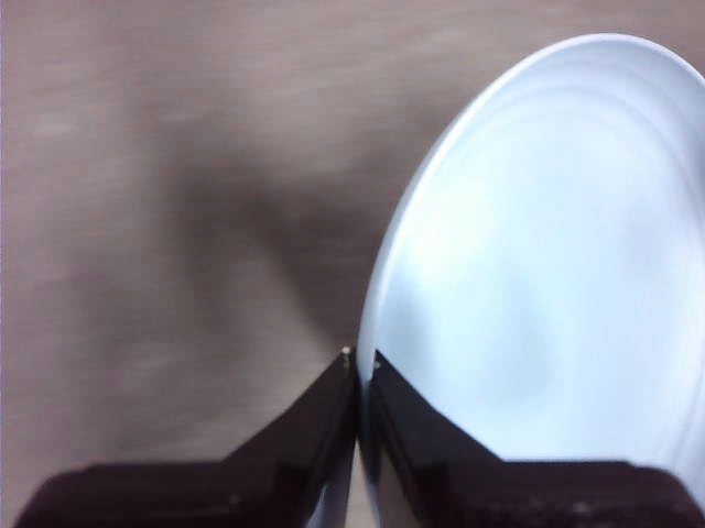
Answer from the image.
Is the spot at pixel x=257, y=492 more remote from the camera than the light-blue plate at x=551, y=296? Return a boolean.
False
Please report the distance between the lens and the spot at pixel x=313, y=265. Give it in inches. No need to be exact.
11 in.
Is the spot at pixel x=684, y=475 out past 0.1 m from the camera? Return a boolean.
True
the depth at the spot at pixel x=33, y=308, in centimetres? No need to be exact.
27 cm.
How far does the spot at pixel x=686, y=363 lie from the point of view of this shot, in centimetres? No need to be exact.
21 cm.
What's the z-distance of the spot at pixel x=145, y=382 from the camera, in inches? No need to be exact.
10 in.
